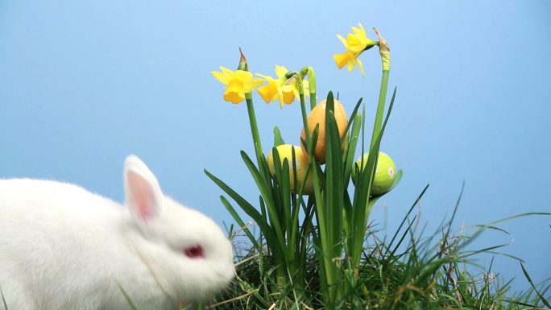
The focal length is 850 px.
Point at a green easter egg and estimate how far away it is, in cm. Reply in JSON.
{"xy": [380, 173], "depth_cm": 77.4}
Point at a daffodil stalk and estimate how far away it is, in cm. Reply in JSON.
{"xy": [319, 203], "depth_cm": 73.7}
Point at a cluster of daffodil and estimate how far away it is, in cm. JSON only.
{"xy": [312, 171], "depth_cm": 74.1}
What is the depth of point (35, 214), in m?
0.71
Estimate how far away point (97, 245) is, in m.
0.70
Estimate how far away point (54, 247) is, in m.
0.70
